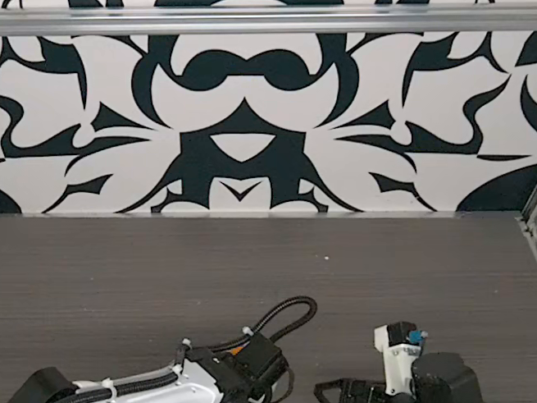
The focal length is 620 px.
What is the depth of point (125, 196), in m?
1.251
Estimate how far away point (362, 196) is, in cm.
124.7
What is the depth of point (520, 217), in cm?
127.1
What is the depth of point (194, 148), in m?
1.164
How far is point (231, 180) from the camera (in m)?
1.220
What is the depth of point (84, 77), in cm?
105.5
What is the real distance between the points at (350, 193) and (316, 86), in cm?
25.6
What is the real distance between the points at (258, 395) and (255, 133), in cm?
55.8
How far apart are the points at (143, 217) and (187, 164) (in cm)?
16.6
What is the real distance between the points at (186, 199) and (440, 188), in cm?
50.6
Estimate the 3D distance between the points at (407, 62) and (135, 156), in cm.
50.7
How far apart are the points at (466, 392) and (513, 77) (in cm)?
65.4
